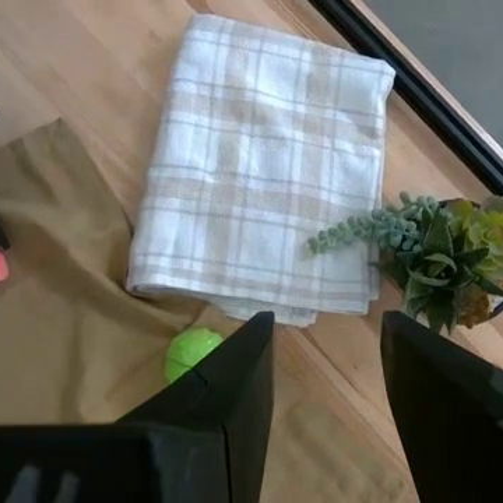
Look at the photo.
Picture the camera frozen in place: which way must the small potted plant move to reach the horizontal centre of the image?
Left.
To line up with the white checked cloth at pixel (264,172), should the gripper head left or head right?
Left.
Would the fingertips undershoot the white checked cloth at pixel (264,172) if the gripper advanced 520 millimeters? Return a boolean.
False
